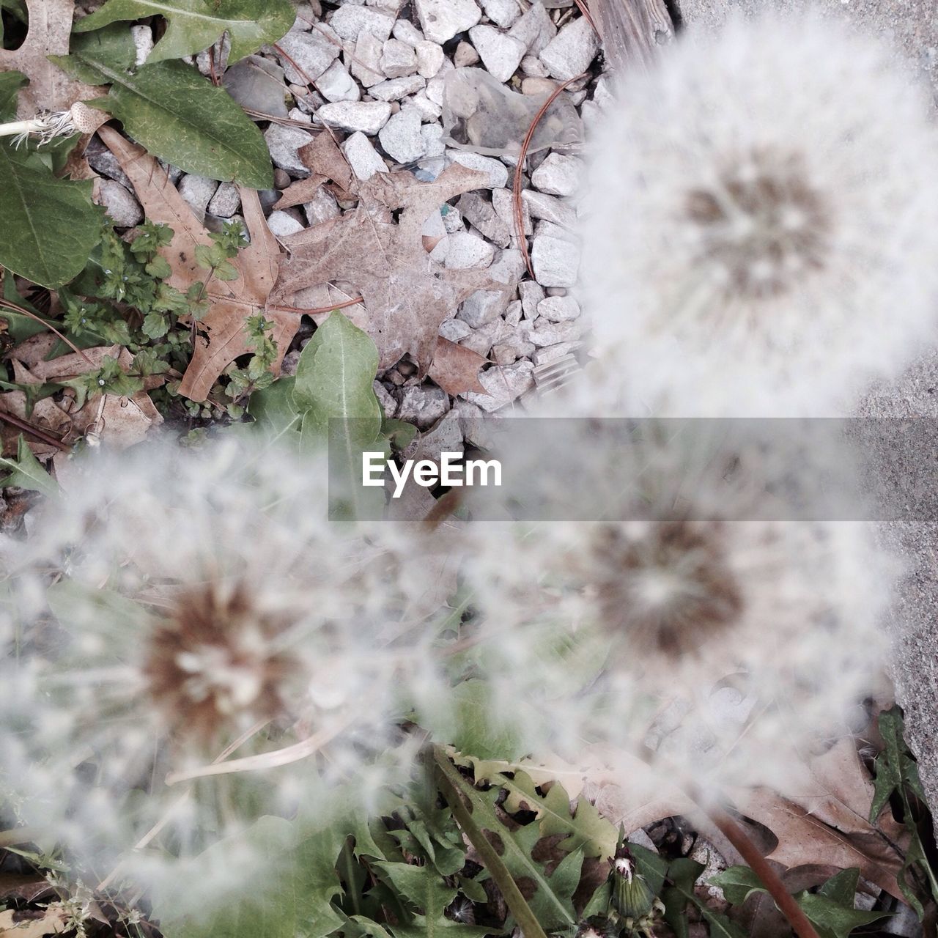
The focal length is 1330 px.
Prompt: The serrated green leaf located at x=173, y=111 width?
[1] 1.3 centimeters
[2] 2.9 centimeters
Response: 2

